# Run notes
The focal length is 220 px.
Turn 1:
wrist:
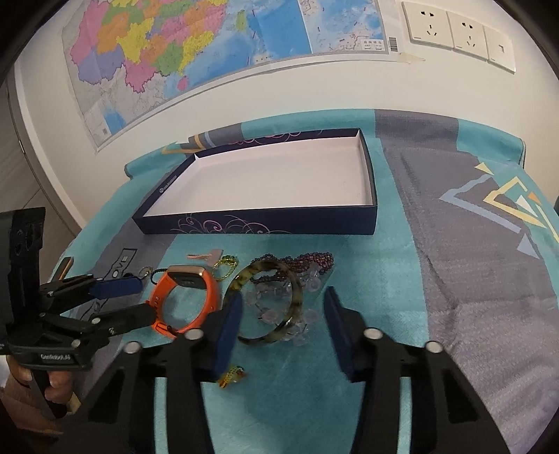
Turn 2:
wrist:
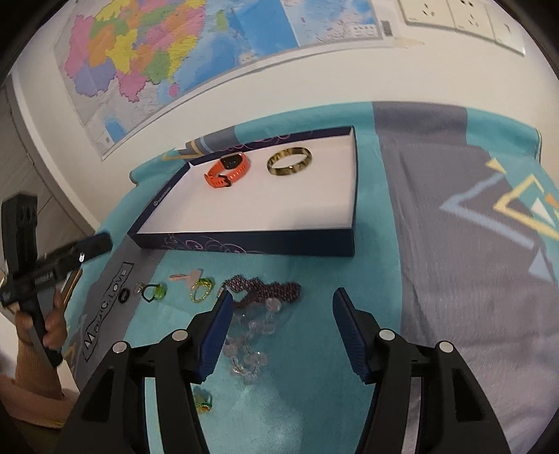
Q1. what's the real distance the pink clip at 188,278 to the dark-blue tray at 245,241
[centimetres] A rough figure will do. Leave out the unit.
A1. 8

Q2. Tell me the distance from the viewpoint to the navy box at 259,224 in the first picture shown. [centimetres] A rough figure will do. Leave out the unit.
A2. 19

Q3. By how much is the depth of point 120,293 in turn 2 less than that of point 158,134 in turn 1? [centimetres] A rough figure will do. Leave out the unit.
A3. 22

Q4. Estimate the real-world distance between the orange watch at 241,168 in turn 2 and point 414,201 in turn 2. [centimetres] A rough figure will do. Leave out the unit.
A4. 22

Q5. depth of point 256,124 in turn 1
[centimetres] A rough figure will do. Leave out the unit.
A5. 37

